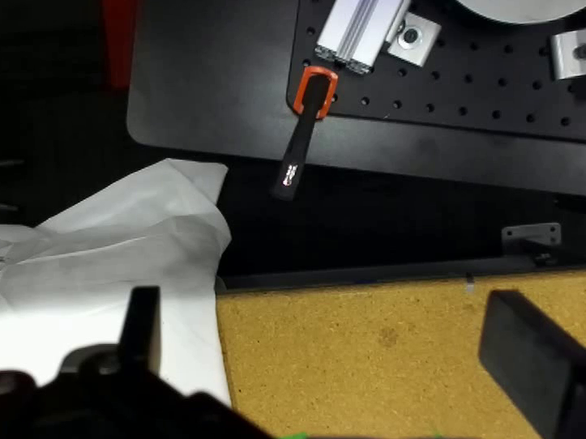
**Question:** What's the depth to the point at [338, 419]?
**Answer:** 24.5 inches

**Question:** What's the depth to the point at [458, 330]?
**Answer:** 24.1 inches

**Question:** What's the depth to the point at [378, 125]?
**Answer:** 20.8 inches

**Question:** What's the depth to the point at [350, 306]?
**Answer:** 24.2 inches

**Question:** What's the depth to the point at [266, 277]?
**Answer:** 27.3 inches

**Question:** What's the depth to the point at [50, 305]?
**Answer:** 24.0 inches

